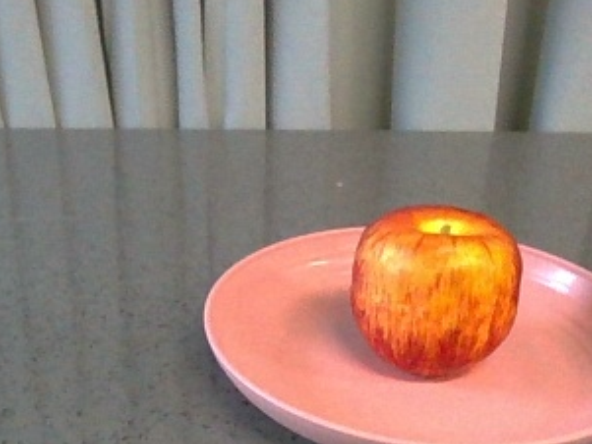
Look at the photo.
The round red-and-yellow apple at (437, 270) is approximately 6.5 cm in width.
Measured from the camera, the plate at (577, 368) is 33.1 cm away.
